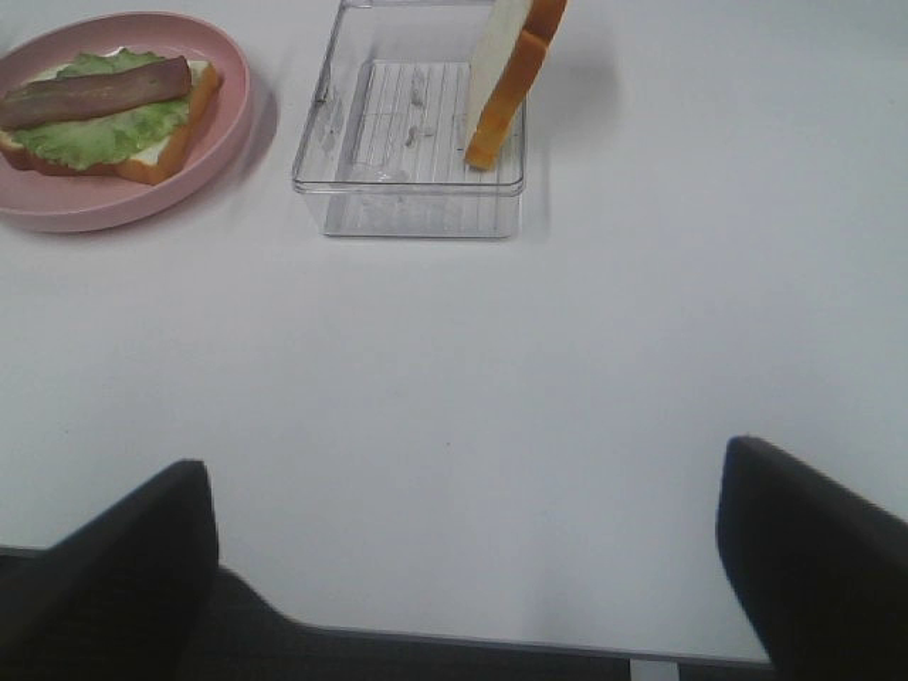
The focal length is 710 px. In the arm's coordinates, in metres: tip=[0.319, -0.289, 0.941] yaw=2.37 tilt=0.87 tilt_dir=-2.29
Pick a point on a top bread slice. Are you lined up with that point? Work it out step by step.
Top bread slice: at (502, 85)
Spot straight below the gripper: (472, 622)
Offset right in the image ≈ 0.023 m
Offset up in the image ≈ 0.276 m
Image right, in the arm's axes = (cos(yaw), sin(yaw)) = (cos(2.37), sin(2.37)) = (-0.717, 0.697)
Image up, in the arm's axes = (-sin(yaw), cos(yaw)) = (-0.697, -0.717)
Move = offset right × image right + offset up × image up = 0.023 × (-0.717, 0.697) + 0.276 × (-0.697, -0.717) = (-0.209, -0.182) m
Goal = tip + move = (0.319, -0.289) + (-0.209, -0.182) = (0.110, -0.471) m
Length of the move = √((-0.209)² + (-0.182)²) = 0.277 m
Lined up (within 0.02 m)? 0.277 ≥ 0.02, so no
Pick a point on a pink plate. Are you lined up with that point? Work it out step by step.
Pink plate: at (236, 128)
Spot straight below the gripper: (472, 622)
Offset right in the image ≈ -0.144 m
Offset up in the image ≈ 0.292 m
Image right, in the arm's axes = (cos(yaw), sin(yaw)) = (cos(2.37), sin(2.37)) = (-0.717, 0.697)
Image up, in the arm's axes = (-sin(yaw), cos(yaw)) = (-0.697, -0.717)
Move = offset right × image right + offset up × image up = -0.144 × (-0.717, 0.697) + 0.292 × (-0.697, -0.717) = (-0.100, -0.310) m
Goal = tip + move = (0.319, -0.289) + (-0.100, -0.310) = (0.219, -0.599) m
Length of the move = √((-0.100)² + (-0.310)²) = 0.326 m
Lined up (within 0.02 m)? 0.326 ≥ 0.02, so no
